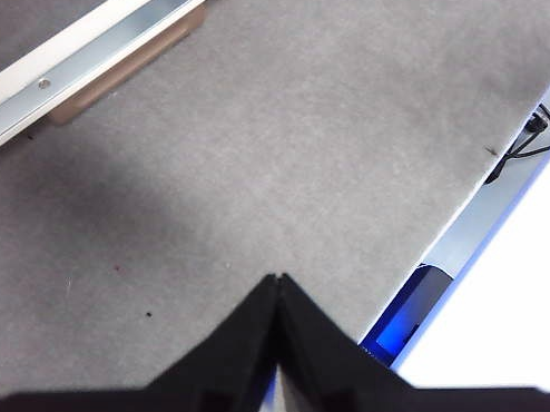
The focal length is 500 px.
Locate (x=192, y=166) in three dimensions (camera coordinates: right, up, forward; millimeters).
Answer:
(-58, 28, 354)

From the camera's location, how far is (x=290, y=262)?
0.340 meters

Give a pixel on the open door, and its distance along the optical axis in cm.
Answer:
[135, 20], 33.2 cm

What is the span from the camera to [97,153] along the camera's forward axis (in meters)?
0.351

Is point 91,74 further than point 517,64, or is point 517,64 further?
point 517,64

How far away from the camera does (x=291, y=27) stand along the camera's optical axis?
396mm

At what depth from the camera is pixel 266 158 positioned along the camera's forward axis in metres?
0.361

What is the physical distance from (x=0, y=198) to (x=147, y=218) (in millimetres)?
97

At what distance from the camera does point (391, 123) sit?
0.378 meters

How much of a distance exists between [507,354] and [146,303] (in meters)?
0.238

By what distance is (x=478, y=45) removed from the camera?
40.5cm

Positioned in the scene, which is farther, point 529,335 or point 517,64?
point 517,64

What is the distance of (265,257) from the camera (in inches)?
13.36

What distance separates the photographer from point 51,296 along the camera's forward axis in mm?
320

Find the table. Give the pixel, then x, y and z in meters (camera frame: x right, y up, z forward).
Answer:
[336, 121], at (0.046, 0.063, 0.374)

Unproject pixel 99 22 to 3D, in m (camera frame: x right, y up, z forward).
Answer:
(-0.115, 0.120, 0.329)

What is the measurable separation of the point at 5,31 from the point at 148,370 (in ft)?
0.878

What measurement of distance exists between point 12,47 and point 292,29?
0.209 metres

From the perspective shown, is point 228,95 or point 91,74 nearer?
point 91,74
